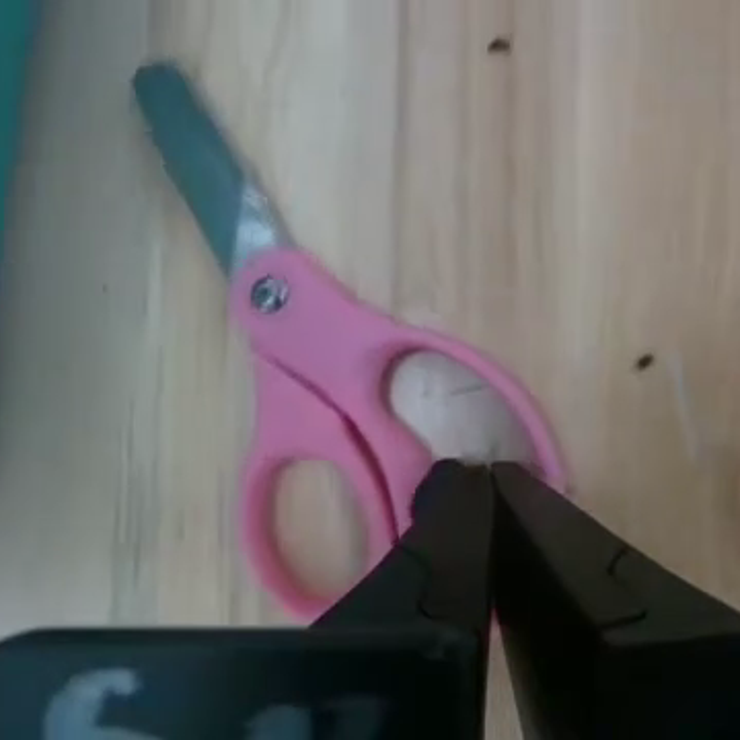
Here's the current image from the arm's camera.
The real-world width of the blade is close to 1.2 cm.
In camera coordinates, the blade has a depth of 12.3 cm.
